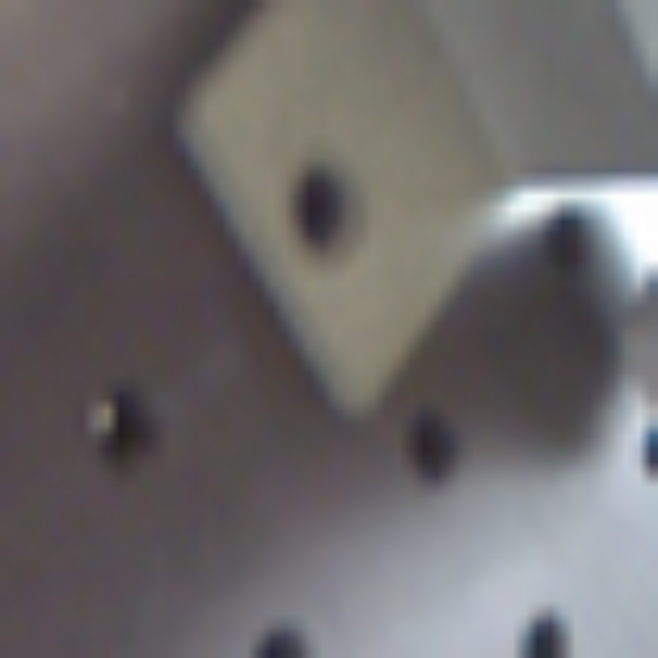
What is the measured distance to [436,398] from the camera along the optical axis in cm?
14.1

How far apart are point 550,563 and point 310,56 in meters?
0.053

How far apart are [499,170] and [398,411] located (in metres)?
0.022

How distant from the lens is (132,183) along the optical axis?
4.78 inches

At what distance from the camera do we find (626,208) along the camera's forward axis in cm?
15.4

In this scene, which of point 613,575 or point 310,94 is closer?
point 310,94

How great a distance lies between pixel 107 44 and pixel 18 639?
0.135 ft

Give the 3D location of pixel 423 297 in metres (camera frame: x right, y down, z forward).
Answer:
(0.010, -0.002, 0.135)

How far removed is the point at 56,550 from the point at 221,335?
0.073ft

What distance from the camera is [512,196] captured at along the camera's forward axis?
0.464 feet

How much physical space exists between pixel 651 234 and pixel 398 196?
3.9 cm

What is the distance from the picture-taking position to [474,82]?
5.34 inches

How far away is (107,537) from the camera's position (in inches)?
4.77

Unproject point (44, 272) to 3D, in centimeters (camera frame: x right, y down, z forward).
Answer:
(-2.5, -0.4, 11.7)

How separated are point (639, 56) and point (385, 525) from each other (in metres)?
0.045

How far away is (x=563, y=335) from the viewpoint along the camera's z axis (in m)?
0.150

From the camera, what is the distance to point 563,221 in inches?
6.06

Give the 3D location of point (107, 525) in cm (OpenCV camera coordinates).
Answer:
(-2.0, 1.4, 12.1)

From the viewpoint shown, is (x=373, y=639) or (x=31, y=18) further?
(x=373, y=639)

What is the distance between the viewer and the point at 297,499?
132mm
